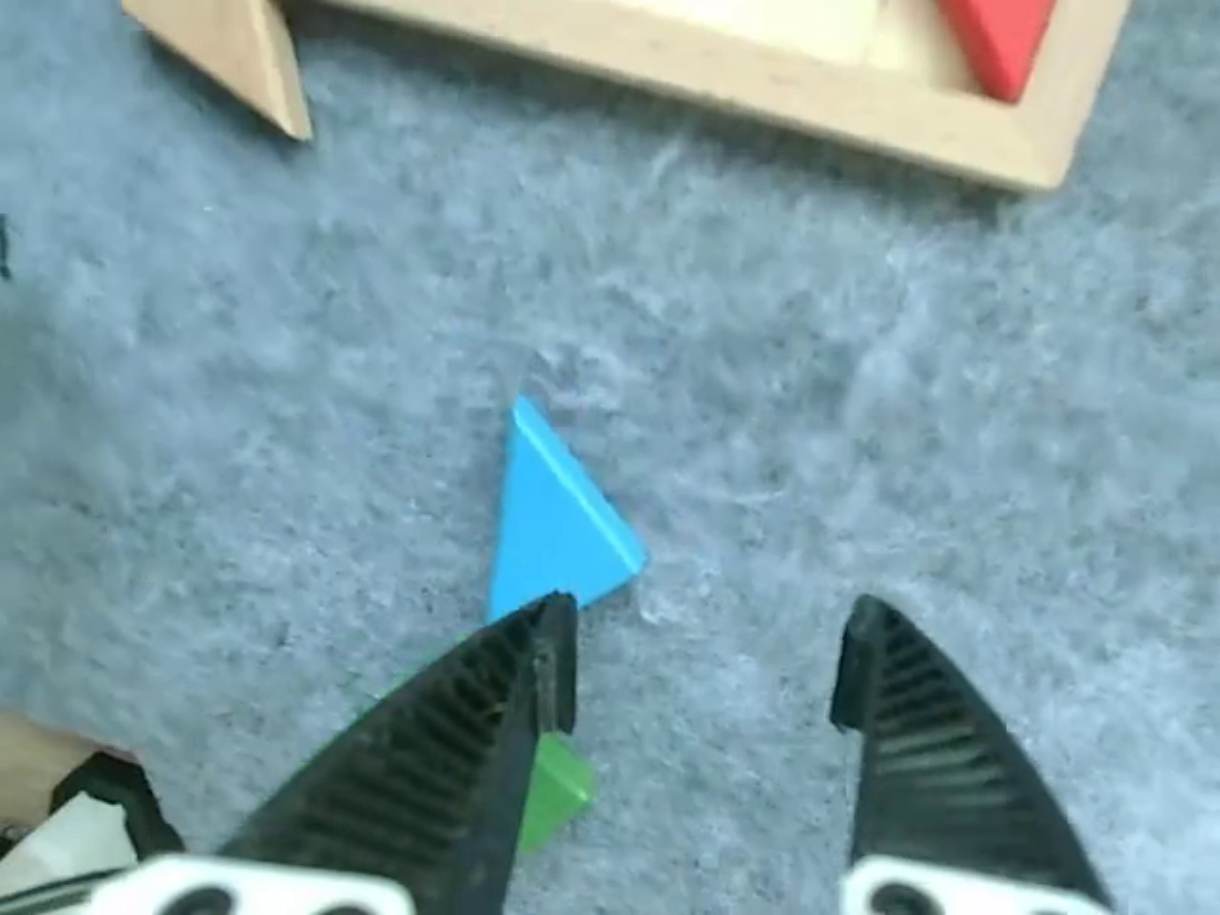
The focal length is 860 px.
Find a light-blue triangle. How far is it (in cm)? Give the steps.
Location: (565, 542)
Edges: (502, 508), (626, 523)
Size in pixels = sqrt((626 - 502)**2 + (523 - 508)**2) = 125 px
Physical size ~ 2.0 cm
Depth = focal length * physical size / size in pixels = 860 * 2.0 / 125 = 13.8 cm
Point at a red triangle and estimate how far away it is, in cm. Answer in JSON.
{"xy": [1001, 33], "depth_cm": 11.5}
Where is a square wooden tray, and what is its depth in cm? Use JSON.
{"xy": [870, 75], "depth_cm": 11.9}
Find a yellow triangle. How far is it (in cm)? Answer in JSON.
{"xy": [235, 39], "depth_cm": 12.7}
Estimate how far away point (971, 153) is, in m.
0.119
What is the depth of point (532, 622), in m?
0.115
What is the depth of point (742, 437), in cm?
13.9
